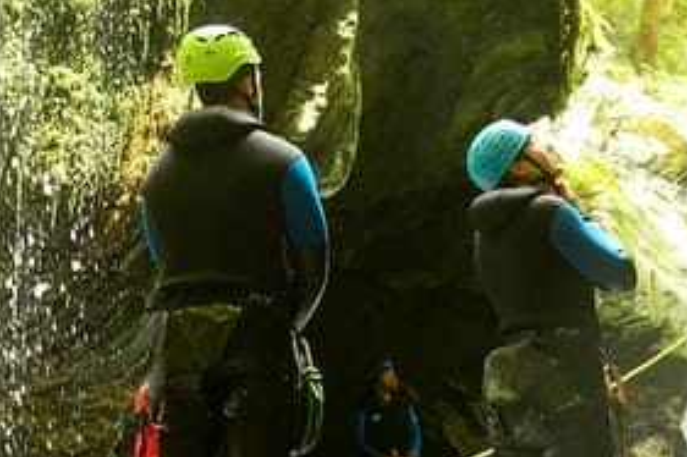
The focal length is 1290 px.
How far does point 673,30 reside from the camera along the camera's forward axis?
28.7 m

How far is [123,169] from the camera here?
33.0 ft

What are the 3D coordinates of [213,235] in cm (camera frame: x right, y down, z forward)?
(-47, 3, 472)

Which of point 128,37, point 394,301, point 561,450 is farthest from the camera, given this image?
point 394,301

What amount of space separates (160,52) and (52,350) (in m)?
2.57

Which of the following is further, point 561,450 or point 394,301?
point 394,301

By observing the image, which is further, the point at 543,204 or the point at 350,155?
the point at 350,155

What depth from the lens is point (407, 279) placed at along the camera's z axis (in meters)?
15.3

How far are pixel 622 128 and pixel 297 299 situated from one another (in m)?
17.8

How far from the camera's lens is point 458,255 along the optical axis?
15.2 metres

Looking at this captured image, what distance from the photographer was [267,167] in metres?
4.70

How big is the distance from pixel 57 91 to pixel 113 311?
1.94 meters

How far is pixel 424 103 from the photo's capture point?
45.3ft

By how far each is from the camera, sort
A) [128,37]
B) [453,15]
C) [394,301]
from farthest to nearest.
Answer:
1. [394,301]
2. [453,15]
3. [128,37]

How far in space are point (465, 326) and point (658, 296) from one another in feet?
7.78

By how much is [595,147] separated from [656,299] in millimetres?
6006

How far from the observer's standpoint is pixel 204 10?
10.6 metres

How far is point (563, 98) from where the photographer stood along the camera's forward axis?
1407 centimetres

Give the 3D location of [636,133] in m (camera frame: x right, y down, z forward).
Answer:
(4.94, -1.60, 21.71)

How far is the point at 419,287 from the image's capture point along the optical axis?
1543cm

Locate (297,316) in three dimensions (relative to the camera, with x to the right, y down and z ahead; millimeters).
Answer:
(-171, 326, 4772)

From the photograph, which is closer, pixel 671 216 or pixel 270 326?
pixel 270 326

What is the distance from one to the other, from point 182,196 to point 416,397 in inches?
443
